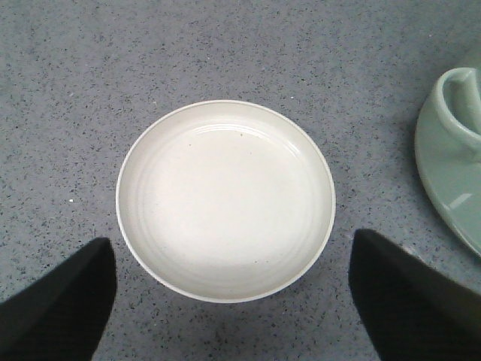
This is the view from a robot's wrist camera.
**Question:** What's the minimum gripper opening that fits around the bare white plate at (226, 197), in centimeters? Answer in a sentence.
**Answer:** Width-wise, the bare white plate at (226, 197) comes in at 19.0 cm.

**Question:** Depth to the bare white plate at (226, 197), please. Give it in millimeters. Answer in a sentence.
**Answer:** Relative to the camera, the bare white plate at (226, 197) sits at a depth of 347 mm.

